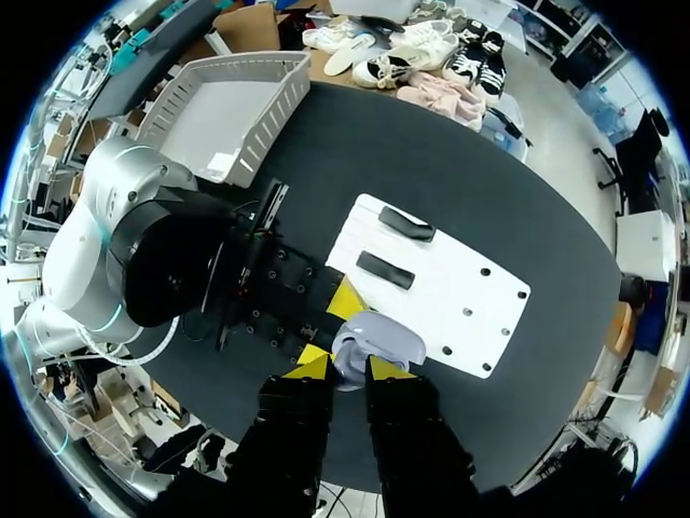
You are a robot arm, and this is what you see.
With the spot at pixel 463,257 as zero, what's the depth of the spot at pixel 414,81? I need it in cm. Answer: About 19.2 centimeters.
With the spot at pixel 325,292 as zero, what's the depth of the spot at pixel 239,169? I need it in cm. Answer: About 13.0 centimeters.
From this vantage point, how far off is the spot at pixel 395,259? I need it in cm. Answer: 28.6 centimeters or so.
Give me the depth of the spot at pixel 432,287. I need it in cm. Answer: Somewhere near 28.3 centimeters.
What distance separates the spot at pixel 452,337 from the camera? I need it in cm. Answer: About 28.2 centimeters.
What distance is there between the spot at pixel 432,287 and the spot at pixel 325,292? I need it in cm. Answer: Close to 19.8 centimeters.
